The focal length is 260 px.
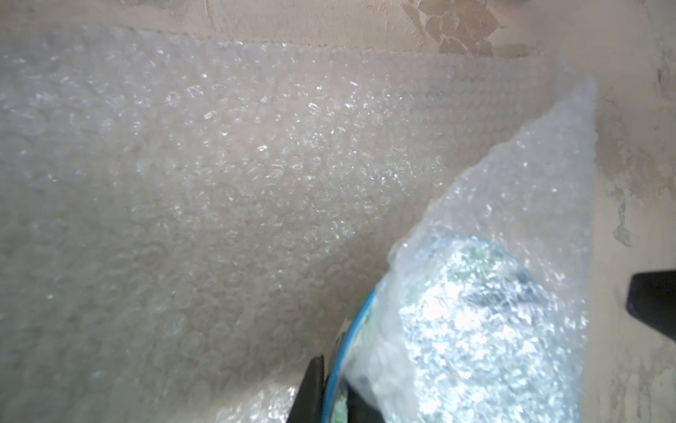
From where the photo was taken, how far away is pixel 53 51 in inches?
3.99

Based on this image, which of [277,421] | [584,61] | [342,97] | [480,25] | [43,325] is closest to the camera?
[43,325]

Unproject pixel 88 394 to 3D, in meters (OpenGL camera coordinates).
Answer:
(-0.094, -0.065, -0.101)

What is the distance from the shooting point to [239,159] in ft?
0.40

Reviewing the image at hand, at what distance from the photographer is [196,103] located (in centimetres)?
11.8

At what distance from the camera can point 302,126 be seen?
134 millimetres

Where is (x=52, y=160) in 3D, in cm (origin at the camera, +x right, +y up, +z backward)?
(-11.0, 1.9, -10.0)

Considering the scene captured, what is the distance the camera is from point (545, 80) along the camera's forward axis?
0.702 ft

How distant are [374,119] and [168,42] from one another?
0.11 m

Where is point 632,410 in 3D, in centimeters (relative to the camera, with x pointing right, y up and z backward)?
(26.4, -16.7, -23.8)

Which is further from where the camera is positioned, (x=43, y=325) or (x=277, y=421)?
(x=277, y=421)

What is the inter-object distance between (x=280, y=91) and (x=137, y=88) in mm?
61

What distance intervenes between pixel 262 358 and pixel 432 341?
82 mm

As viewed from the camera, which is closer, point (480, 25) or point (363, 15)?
point (363, 15)

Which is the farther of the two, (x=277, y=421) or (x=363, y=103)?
(x=363, y=103)

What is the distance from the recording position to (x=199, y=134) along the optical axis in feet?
0.39

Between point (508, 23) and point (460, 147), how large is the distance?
4.70 inches

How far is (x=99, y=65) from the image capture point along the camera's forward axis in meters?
0.11

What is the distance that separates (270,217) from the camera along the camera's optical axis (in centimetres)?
12.6

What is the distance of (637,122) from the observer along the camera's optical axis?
0.889 feet

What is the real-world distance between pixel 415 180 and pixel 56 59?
17.2 centimetres

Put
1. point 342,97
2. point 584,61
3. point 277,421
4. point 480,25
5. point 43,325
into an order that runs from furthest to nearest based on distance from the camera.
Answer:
point 584,61
point 480,25
point 342,97
point 277,421
point 43,325
